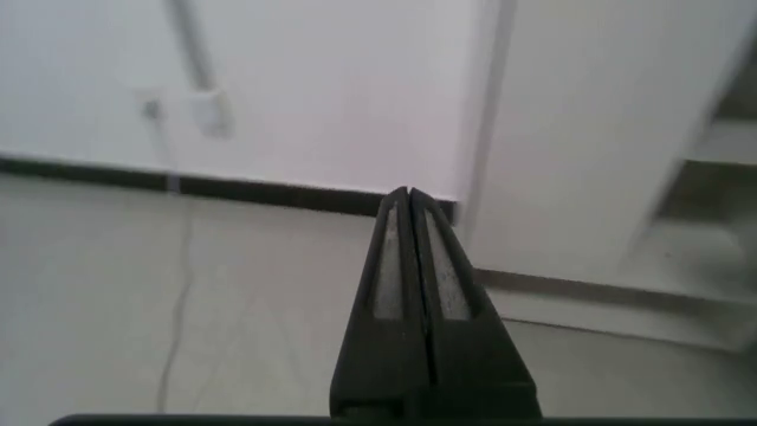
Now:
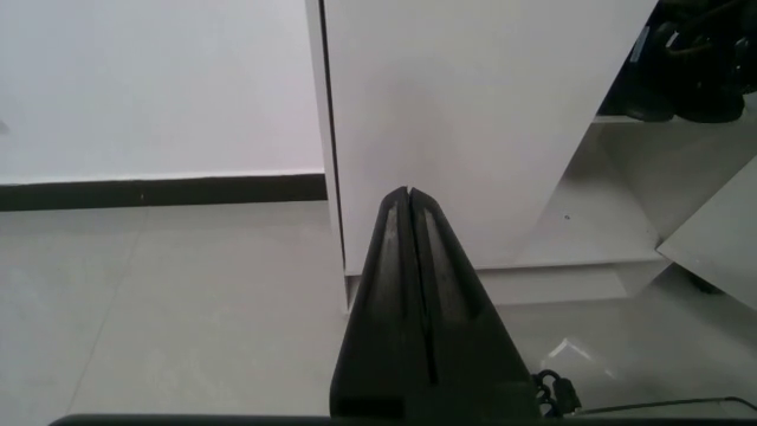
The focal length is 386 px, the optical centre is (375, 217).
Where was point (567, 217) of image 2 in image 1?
[665, 252]
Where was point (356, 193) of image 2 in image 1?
[494, 191]
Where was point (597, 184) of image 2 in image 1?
[698, 230]
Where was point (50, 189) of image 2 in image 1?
[240, 185]
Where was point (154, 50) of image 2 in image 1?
[347, 91]
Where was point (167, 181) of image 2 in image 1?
[323, 190]
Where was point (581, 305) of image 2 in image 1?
[678, 345]
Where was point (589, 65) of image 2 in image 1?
[688, 106]
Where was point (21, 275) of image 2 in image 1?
[211, 243]
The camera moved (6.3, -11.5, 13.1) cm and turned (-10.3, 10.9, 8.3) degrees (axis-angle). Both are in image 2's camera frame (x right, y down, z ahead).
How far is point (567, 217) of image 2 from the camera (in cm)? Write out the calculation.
In image 1: (665, 252)
Lens distortion: small
With the camera's turn undone = (665, 252) rotated by (10.3, -10.9, -8.3) degrees = (562, 149)
Disparity in y = 149 - 217 = -68 px
Pixels from centre = 149 - 217 = -68 px
Depth = (focal length · move down - pixels from centre · move ahead) / disparity = (386 · (-11.5) - (-68) · 13.1) / (-68) = (-4439 - (-890.8)) / (-68) = -3548.2 / (-68) = 52.2 cm
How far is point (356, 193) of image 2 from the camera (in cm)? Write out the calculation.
In image 1: (494, 191)
Lens distortion: small
With the camera's turn undone = (494, 191) rotated by (10.3, -10.9, -8.3) degrees = (410, 110)
Disparity in y = 110 - 193 = -83 px
Pixels from centre = 110 - 217 = -107 px
Depth = (focal length · move down - pixels from centre · move ahead) / disparity = (386 · (-11.5) - (-107) · 13.1) / (-83) = (-4439 - (-1401.7)) / (-83) = -3037.3 / (-83) = 36.6 cm
